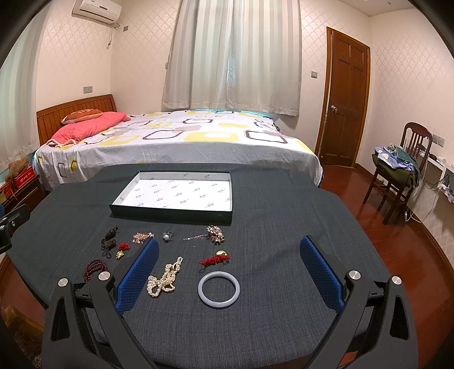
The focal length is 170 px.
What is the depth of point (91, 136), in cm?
101.5
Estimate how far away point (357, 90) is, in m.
1.639
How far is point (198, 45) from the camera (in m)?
1.451
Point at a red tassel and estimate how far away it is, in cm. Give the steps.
Pixel: (216, 259)
Edges: (201, 264), (228, 255)
Apparent span = √((228 − 201)² + (264 − 255)²) = 28 px
Actual span ≈ 5.2 cm
Depth = focal length × actual span ÷ apparent span = 170 × 5.2 ÷ 28 = 31.6 cm
